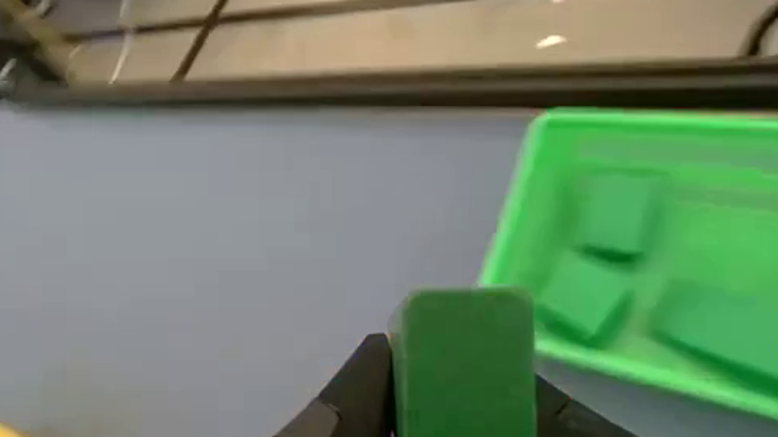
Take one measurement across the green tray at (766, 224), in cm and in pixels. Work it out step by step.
Physical size ≈ 11.2 cm
Edge pixels: (675, 390), (691, 116)
Size in pixels = √((691 − 675)² + (390 − 116)²) = 274 px
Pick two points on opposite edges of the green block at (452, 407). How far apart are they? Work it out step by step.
Physical size ≈ 1.7 cm
Edge pixels: (397, 410), (534, 404)
Size in pixels = √((534 − 397)² + (410 − 404)²) = 137 px
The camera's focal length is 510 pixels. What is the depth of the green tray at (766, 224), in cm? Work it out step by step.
Distance from the camera = focal length × physical size / size in pixels = 510 × 11.2 / 274 = 20.8 cm
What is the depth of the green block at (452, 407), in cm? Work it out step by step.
Distance from the camera = focal length × physical size / size in pixels = 510 × 1.7 / 137 = 6.3 cm
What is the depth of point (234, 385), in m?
0.312
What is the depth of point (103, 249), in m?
0.418
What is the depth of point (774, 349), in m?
0.191
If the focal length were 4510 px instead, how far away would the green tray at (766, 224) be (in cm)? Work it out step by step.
Distance from the camera = focal length × physical size / size in pixels = 4510 × 11.2 / 274 = 184.4 cm
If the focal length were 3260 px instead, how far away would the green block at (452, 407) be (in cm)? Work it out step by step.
Distance from the camera = focal length × physical size / size in pixels = 3260 × 1.7 / 137 = 40.5 cm
